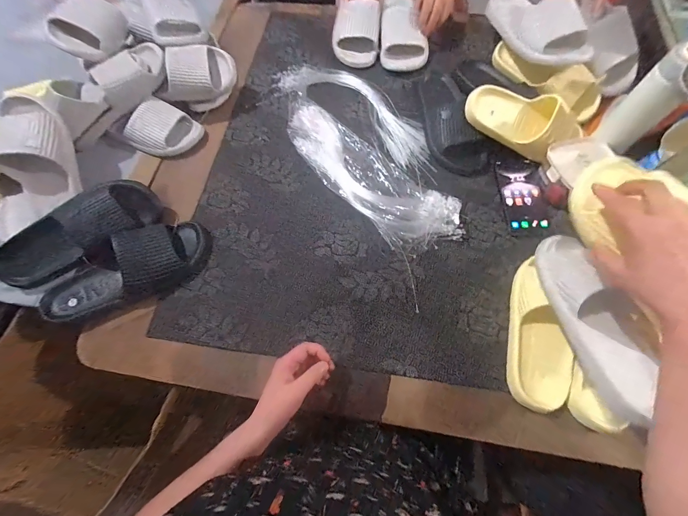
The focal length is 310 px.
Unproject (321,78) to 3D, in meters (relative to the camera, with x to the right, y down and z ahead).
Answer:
(-0.051, -0.416, 0.711)

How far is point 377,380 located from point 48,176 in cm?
69.8

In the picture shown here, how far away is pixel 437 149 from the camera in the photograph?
2.053 ft

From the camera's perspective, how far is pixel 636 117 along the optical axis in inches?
20.28

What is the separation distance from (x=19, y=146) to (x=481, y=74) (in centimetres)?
89.2

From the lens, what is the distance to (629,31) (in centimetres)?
63.1

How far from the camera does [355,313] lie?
513 mm

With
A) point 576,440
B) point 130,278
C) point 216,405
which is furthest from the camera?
point 216,405

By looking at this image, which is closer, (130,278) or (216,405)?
(130,278)

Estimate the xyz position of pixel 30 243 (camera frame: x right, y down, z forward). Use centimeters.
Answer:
(-54.6, -2.6, 53.5)

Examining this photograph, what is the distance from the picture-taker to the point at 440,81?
2.216ft

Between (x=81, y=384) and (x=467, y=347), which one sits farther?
(x=81, y=384)

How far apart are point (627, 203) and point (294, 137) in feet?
1.838

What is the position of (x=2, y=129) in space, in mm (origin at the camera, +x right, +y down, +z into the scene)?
(-515, -194, 463)

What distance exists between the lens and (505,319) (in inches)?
19.49

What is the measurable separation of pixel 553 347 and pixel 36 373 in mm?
927

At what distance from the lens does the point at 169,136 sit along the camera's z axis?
64.2 cm

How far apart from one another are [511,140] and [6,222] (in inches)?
37.60

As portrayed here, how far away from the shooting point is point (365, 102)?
2.276 feet

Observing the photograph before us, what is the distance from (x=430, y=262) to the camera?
1.770ft

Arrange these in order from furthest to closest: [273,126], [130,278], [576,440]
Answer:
[273,126] → [130,278] → [576,440]

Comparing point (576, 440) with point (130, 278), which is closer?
point (576, 440)

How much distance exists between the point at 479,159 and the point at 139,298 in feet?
2.241
